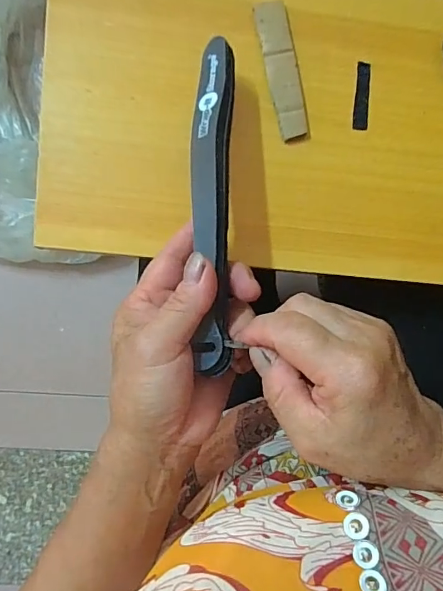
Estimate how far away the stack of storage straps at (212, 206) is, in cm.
25.1
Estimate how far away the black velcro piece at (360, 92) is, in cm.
30.4
